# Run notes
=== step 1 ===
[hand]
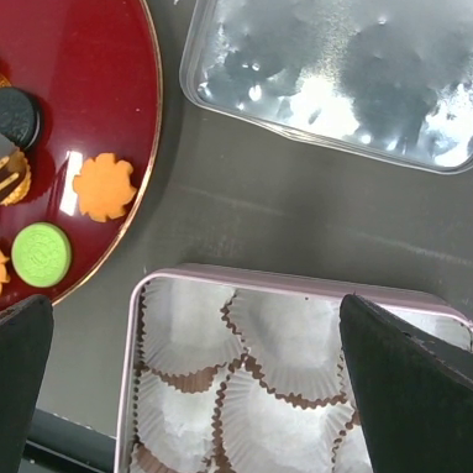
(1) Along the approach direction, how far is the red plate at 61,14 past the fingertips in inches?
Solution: The red plate at 61,14 is 9.9 in ahead.
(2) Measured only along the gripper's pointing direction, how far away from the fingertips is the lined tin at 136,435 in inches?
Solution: Roughly 0.8 in.
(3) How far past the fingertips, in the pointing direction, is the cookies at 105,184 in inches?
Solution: 5.8 in along the approach axis.
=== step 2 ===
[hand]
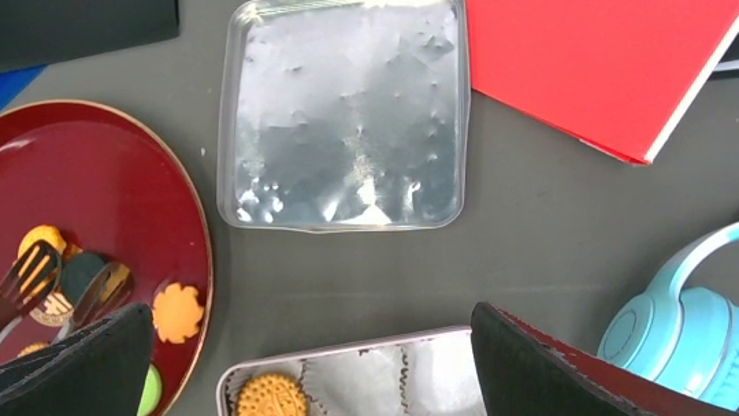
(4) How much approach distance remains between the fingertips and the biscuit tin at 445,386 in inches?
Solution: 2.8 in from the fingertips.
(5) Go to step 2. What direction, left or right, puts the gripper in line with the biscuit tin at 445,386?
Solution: Right, as far as I can tell.
